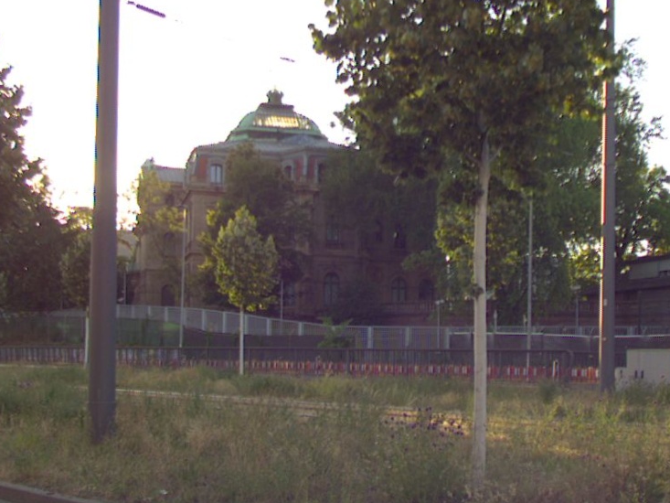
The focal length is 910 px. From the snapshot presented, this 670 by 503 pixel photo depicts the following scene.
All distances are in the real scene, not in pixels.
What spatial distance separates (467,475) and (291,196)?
6951cm

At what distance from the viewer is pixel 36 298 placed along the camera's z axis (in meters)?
73.7

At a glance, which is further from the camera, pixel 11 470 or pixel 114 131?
pixel 114 131

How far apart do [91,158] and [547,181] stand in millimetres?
6250

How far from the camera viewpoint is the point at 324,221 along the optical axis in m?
76.0

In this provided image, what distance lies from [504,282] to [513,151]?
53.8ft

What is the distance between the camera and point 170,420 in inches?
447

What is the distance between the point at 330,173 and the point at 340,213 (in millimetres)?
3916

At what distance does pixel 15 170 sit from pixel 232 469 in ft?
29.0

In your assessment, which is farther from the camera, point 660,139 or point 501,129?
point 660,139

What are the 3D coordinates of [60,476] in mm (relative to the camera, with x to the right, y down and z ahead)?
(-2639, 2115, 8685)

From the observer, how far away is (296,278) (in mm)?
70768

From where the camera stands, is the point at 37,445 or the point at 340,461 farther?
the point at 37,445

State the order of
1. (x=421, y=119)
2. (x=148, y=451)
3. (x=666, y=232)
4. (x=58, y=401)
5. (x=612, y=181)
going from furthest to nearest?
(x=666, y=232) → (x=612, y=181) → (x=58, y=401) → (x=148, y=451) → (x=421, y=119)

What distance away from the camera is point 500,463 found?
23.3 ft

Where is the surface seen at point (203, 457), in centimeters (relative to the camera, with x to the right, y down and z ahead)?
(-146, 224, 1003)

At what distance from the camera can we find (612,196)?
21.9 meters

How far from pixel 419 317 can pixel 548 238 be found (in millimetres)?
13504

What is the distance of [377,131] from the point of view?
786 centimetres

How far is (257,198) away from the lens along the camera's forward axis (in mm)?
69041

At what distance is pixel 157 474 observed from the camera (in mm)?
8920

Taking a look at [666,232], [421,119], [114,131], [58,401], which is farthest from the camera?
[666,232]

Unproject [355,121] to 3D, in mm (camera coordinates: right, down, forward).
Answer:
(176, -1069, 7879)
